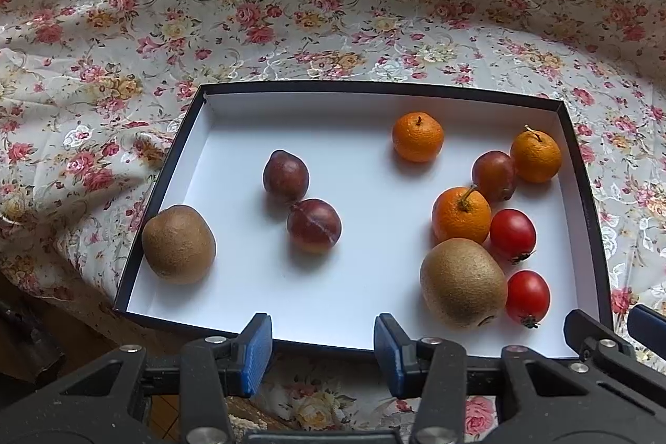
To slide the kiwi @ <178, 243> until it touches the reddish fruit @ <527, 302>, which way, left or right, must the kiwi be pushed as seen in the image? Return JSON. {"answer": "right"}
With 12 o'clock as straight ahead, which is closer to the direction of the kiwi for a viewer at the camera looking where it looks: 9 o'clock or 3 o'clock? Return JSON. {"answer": "9 o'clock"}
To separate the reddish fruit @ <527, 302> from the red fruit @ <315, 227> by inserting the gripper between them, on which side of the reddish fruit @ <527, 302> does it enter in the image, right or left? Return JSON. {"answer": "left"}
